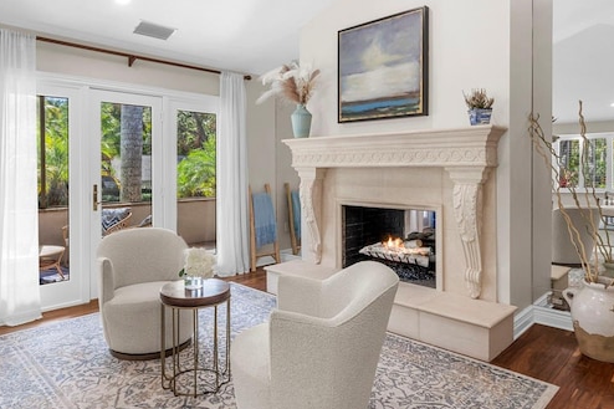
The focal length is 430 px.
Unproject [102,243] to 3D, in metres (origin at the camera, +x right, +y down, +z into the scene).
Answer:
(-1.50, 0.28, 3.05)

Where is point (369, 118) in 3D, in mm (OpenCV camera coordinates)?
(562, -780, 3897)

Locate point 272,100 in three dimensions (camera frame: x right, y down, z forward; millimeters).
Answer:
(-465, -1400, 5671)

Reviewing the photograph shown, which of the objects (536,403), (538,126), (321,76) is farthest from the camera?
(321,76)

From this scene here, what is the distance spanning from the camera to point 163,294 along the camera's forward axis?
2410mm

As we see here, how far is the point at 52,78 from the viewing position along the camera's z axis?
3.79 meters

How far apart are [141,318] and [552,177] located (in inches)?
134

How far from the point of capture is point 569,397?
2500 millimetres

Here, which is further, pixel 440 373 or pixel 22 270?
pixel 22 270

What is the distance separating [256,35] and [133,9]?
4.17 ft

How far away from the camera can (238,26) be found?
4203 millimetres

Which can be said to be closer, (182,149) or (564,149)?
(564,149)

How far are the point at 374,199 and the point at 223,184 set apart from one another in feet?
6.58

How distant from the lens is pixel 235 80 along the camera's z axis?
16.9ft

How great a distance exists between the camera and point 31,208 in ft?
11.8

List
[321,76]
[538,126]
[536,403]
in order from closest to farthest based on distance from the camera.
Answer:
[536,403] < [538,126] < [321,76]

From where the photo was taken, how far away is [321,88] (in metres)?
4.32

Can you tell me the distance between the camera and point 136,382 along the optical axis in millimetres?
2551

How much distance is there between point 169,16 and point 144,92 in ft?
3.10

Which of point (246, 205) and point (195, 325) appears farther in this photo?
point (246, 205)

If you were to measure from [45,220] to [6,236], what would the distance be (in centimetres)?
42

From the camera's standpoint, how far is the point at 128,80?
431 cm

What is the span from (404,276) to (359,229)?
0.67 metres
